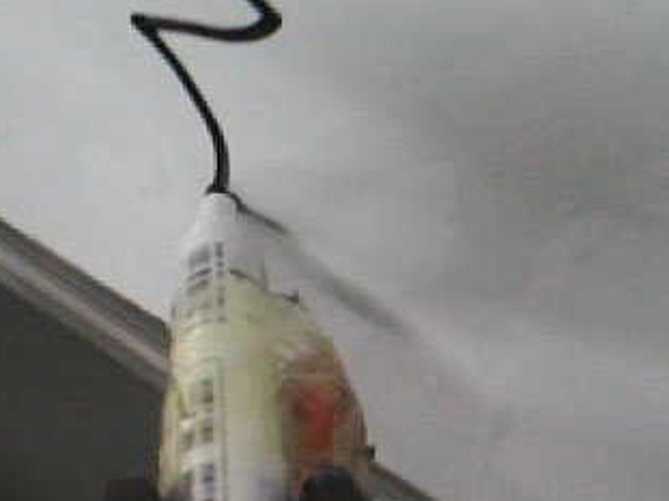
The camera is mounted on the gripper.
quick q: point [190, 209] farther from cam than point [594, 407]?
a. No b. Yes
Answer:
b
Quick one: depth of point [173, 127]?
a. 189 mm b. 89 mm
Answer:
a
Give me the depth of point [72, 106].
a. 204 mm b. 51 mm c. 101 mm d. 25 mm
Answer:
a
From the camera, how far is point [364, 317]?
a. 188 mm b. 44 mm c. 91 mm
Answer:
a
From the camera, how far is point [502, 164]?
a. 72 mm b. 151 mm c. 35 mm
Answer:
b
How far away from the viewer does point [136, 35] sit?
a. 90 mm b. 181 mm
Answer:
b
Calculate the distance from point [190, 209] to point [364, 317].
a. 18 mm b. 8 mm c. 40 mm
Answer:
c
